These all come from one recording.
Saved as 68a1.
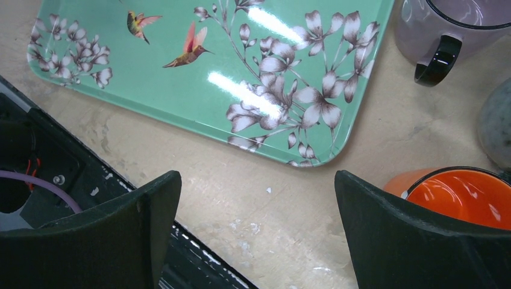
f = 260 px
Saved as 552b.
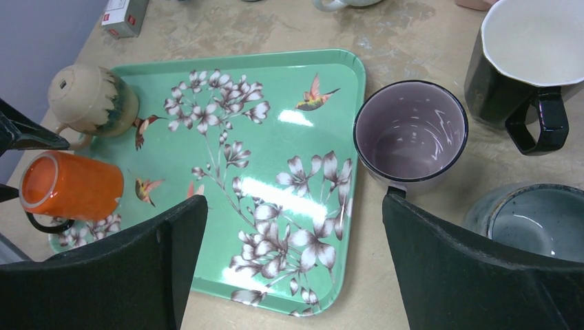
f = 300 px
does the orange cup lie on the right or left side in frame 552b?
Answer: Left
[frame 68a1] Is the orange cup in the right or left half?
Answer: Right
